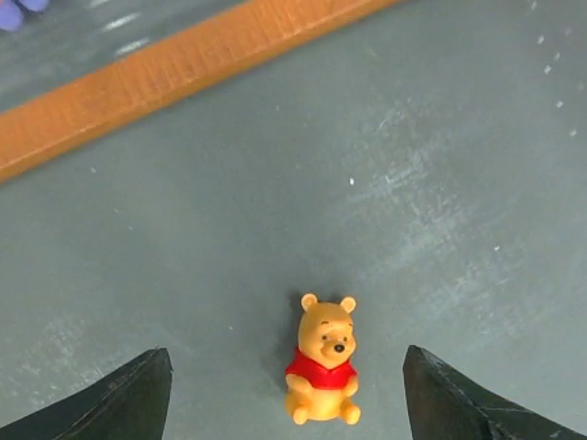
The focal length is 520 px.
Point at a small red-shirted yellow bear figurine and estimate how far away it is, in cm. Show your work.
Pixel: (324, 361)
Opposite edges: (323, 302), (323, 420)
Apparent size = 420 - 302 = 118 px
Actual size ≈ 4.9 cm
Depth = focal length × actual size / apparent size = 520 × 4.9 / 118 = 21.6 cm
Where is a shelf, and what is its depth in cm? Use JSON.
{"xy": [117, 91], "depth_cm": 18.6}
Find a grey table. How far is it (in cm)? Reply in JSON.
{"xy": [538, 177], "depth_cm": 22.8}
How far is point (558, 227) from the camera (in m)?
0.233
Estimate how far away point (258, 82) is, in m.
0.212
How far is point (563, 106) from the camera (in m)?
0.224
